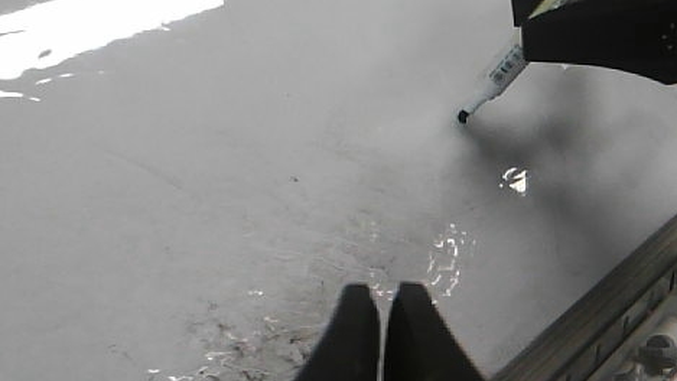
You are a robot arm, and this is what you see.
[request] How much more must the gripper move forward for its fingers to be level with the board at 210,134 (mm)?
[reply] Looks like 186 mm.
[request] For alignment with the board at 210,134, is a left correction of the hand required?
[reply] Yes
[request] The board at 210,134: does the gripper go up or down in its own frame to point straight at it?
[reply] Move down.
